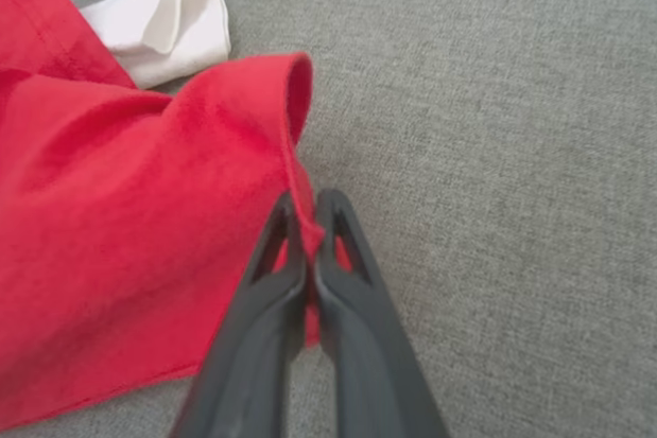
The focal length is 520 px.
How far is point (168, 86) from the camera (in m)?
0.189
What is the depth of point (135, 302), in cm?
12.5
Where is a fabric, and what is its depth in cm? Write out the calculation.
Position in the image: (157, 22)
Endpoints: (112, 53), (224, 2)
Apparent size = √((224 − 112)² + (53 − 2)²) = 123 px
True size ≈ 4.5 cm
Distance from the camera = focal length × true size / apparent size = 520 × 4.5 / 123 = 19.0 cm
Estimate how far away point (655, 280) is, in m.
0.120
